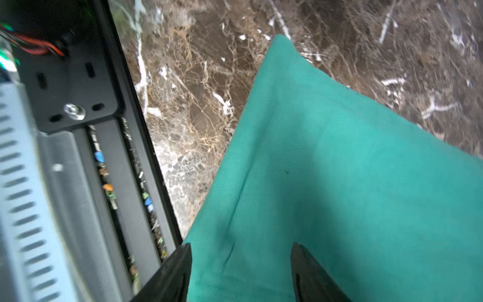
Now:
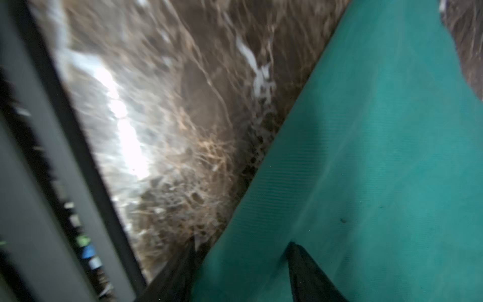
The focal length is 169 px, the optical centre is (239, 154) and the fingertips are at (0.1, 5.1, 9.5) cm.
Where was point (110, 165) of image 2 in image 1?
[160, 152]
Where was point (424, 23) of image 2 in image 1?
[298, 68]
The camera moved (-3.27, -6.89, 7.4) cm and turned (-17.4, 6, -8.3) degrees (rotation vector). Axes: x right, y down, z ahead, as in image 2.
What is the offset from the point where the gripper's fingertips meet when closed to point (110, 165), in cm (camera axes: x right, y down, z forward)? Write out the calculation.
Match in image 1: (160, 152)
Lens distortion: small
Corrected for the turn = (160, 152) rotated by (17.4, -6, 8.3) degrees = (136, 83)
Shift in y = 83 - 165 = -82 px
Pixels from centre = 83 - 154 = -71 px
Depth = (focal length * move down - pixels from centre * move ahead) / shift = (169 * (-6.89) - (-71) * 7.4) / (-82) = (-1164.41 - (-525.4)) / (-82) = -639.01 / (-82) = 7.8 cm
Right of the camera = (x - centre x) * depth / focal length = (110 - 239) * 7.8 / 169 = -6.0 cm
Down from the camera = (y - centre y) * depth / focal length = (165 - 154) * 7.8 / 169 = 0.5 cm
From the fingertips = (right, down, depth) - fingertips = (-6.0, 0.5, 7.8) - (0.1, 5.1, 9.5) = (-6.1, -4.6, -1.7) cm
Would the fingertips close on that exact spot? no
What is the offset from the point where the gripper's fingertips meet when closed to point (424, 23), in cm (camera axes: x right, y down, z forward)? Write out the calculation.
Match in image 1: (298, 68)
Lens distortion: small
Corrected for the turn = (298, 68) rotated by (17.4, -6, 8.3) degrees = (308, 6)
Shift in x = 308 - 424 = -116 px
Pixels from centre = 308 - 239 = 69 px
Depth = (focal length * move right - pixels from centre * move ahead) / shift = (169 * (-3.27) - 69 * 7.4) / (-116) = (-552.63 - 510.6) / (-116) = -1063.23 / (-116) = 9.2 cm
Right of the camera ~ 10.1 cm
Down from the camera ~ -6.6 cm
From the fingertips = (right, down, depth) - fingertips = (10.1, -6.6, 9.2) - (0.1, 5.1, 9.5) = (10.0, -11.7, -0.3) cm
Would the fingertips close on that exact spot? no
